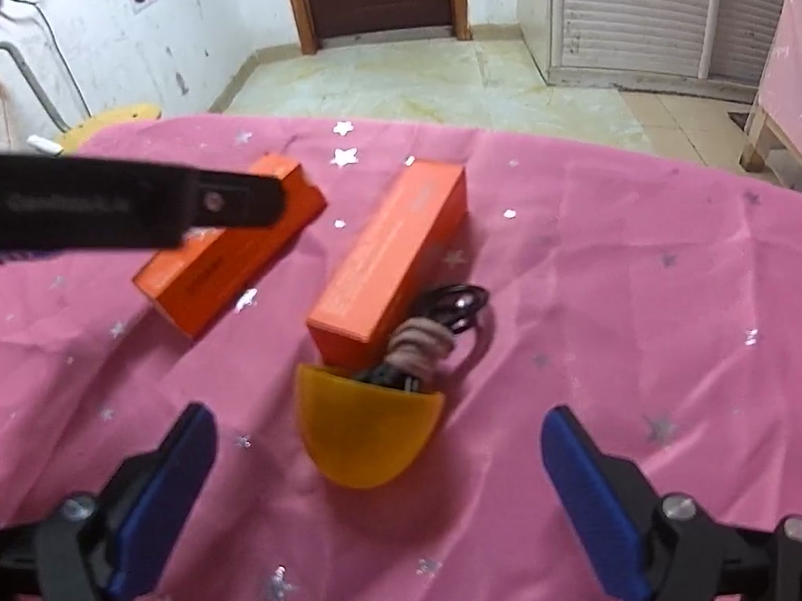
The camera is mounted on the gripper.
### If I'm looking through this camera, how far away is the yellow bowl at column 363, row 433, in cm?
It's about 11.7 centimeters away.

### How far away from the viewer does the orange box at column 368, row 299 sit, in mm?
Estimated at 150 millimeters.

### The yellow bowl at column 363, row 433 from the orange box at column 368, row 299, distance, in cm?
roughly 4.8 centimeters

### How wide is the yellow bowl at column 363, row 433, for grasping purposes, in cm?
It measures about 3.6 centimeters.

